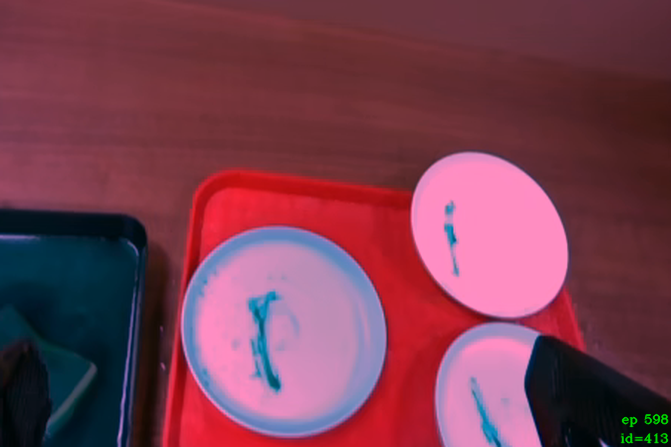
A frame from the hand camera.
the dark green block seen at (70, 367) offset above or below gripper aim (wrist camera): down by 21 centimetres
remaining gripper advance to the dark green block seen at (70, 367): 20 centimetres
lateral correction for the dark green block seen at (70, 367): left by 17 centimetres
